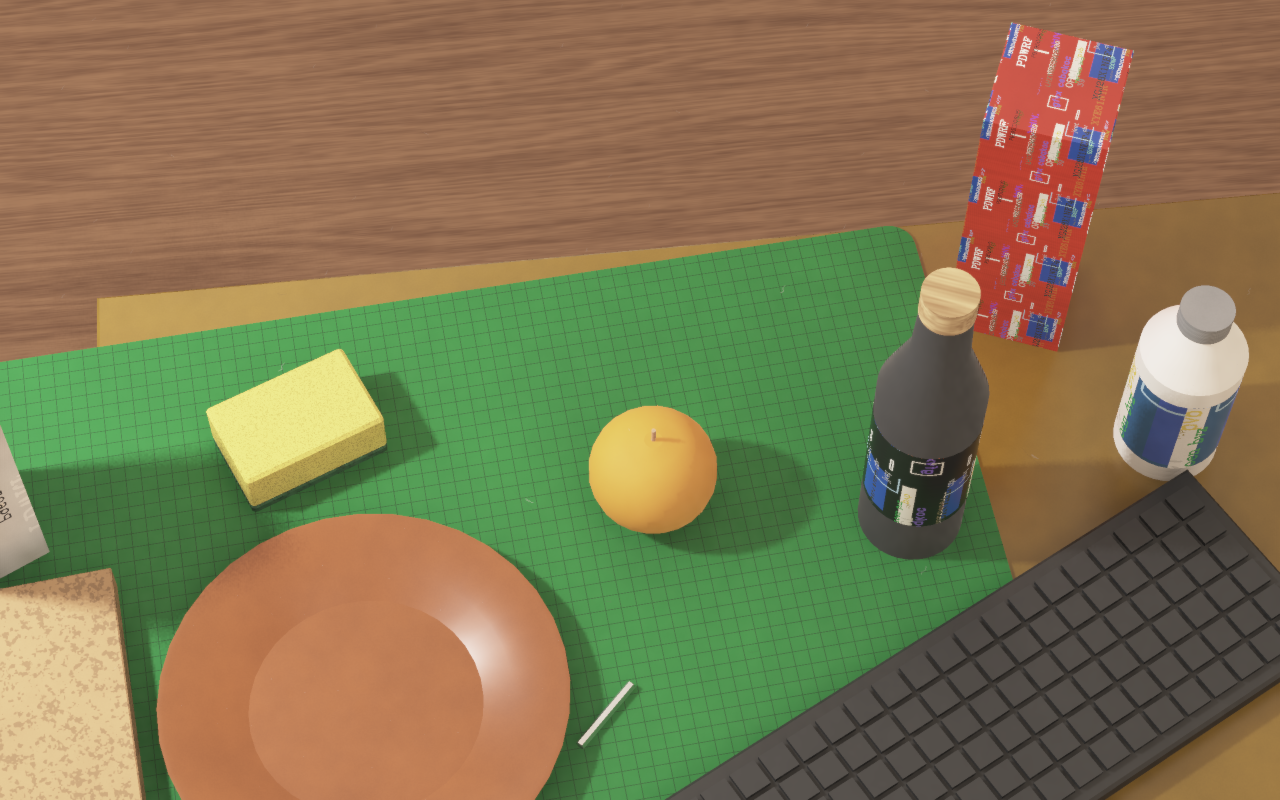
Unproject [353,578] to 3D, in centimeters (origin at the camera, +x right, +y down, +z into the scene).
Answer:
(-16.1, 10.1, 152.2)

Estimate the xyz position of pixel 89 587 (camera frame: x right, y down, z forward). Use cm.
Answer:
(-30.6, 10.4, 150.2)

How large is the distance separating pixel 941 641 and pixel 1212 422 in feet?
0.65

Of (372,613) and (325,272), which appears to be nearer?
(372,613)

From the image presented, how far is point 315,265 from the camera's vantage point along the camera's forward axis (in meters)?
2.58

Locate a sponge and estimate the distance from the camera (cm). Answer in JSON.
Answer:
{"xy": [297, 429], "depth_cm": 154.0}

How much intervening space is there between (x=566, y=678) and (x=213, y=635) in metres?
0.20

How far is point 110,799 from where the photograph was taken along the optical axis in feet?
4.71

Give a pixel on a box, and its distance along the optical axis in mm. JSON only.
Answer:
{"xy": [1039, 179], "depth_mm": 1479}

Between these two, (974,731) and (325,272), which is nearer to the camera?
(974,731)

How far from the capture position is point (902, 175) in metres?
2.64

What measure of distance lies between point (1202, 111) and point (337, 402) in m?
1.38

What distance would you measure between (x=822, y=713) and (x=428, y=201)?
49.01 inches

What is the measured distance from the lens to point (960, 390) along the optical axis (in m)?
1.41

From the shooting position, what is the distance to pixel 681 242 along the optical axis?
2601mm

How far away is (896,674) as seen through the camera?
4.866 feet

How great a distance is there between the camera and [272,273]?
2.58m

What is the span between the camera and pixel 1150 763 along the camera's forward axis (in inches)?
57.54

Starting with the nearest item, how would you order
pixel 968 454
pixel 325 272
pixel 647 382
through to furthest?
pixel 968 454, pixel 647 382, pixel 325 272
